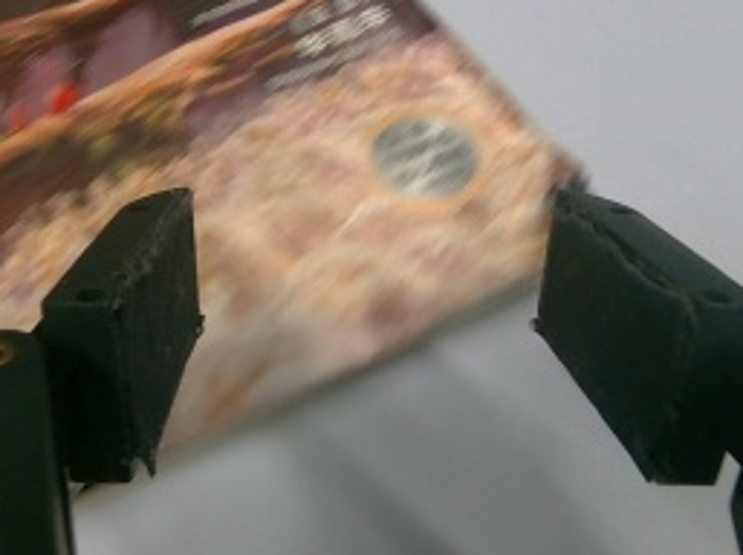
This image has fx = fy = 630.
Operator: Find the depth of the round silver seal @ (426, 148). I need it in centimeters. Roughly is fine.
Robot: Approx. 15cm
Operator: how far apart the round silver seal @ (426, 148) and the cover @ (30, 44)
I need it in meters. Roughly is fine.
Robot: Approx. 0.11m
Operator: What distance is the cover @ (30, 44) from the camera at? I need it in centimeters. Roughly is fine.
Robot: Approx. 17cm
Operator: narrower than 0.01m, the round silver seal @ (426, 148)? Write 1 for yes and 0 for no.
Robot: 0
